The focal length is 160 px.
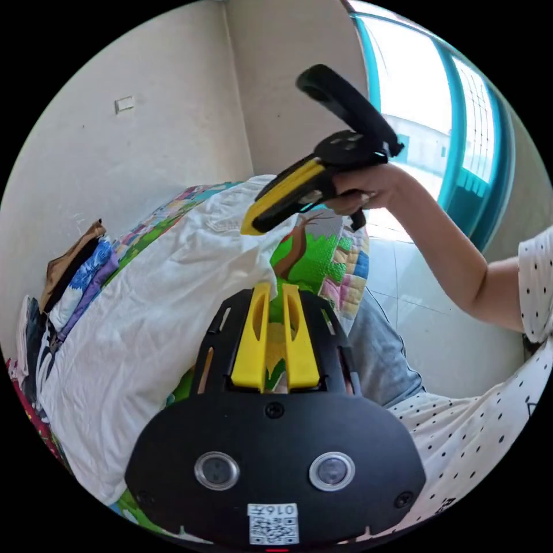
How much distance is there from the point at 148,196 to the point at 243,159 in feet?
4.732

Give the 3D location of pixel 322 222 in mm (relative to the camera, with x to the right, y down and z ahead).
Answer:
(143, -197, 513)

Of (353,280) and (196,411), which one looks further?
(353,280)

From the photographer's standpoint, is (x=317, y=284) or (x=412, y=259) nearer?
(x=317, y=284)

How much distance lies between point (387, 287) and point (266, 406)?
5.630 feet

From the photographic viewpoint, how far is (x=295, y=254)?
0.431 metres

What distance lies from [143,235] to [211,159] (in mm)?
1271

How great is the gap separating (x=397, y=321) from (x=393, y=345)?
37.50 inches

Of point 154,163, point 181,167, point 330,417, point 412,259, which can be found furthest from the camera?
point 412,259

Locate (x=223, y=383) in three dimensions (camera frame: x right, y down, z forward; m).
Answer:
(-0.024, 0.043, 0.059)

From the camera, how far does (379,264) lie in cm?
159.5

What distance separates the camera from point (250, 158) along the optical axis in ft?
6.497

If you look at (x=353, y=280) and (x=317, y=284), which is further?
(x=353, y=280)

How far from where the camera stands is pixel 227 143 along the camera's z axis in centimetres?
152.3

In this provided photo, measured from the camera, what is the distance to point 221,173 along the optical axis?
5.383 ft

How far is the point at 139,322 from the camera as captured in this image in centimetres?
29.3

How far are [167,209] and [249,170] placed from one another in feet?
5.218

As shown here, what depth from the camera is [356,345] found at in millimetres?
457

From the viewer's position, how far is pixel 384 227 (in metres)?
2.051

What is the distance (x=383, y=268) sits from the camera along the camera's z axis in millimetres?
1559

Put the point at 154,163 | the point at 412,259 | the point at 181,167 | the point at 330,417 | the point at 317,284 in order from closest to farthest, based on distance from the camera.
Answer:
the point at 330,417, the point at 317,284, the point at 154,163, the point at 181,167, the point at 412,259

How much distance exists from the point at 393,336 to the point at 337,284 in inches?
12.65

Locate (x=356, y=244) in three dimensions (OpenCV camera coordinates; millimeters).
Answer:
(264, -127, 512)
